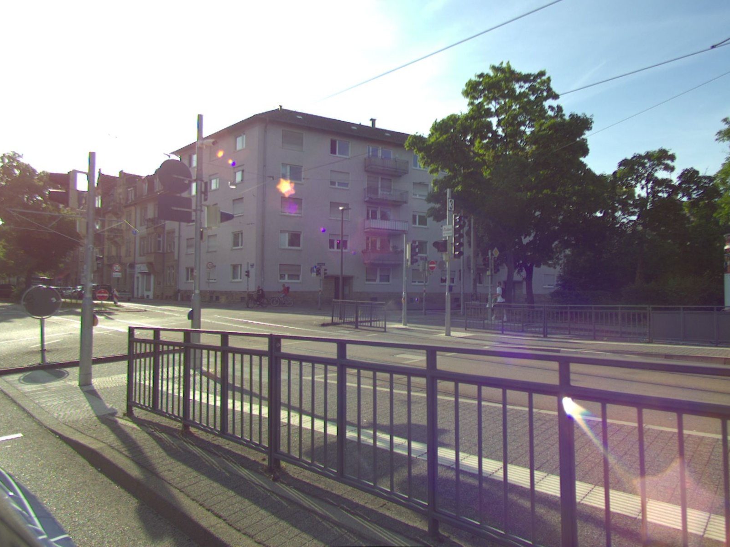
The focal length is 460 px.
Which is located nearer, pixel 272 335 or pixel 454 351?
pixel 454 351

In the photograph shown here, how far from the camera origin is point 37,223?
39.5 metres

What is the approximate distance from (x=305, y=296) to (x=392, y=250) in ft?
32.2

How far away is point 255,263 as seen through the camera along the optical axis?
3887 centimetres

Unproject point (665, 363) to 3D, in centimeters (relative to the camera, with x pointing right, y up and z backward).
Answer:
(619, -180, -913)

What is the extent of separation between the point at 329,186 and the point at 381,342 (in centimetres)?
3019

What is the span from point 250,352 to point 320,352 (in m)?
1.72

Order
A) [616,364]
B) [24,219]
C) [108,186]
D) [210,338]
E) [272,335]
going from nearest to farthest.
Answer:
1. [616,364]
2. [210,338]
3. [272,335]
4. [24,219]
5. [108,186]

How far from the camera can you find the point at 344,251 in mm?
43008

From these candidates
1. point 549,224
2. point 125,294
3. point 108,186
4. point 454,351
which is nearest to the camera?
point 454,351

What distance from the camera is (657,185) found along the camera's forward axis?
23.3 m

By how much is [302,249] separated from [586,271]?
23.4m

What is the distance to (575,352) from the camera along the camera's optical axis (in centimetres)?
1053

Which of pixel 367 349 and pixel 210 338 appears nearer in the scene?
pixel 367 349

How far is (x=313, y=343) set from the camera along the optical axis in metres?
13.4

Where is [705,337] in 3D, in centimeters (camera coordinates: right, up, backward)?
(841, -154, -1093)

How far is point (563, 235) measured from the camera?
29.2 meters

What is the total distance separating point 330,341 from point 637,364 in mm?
8148

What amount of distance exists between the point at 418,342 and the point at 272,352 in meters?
4.32

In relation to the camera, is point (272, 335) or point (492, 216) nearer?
point (272, 335)

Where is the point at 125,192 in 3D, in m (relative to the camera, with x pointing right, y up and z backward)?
(-30.98, 10.15, -60.18)

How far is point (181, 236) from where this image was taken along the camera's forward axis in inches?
1919

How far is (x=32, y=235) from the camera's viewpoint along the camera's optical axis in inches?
1553
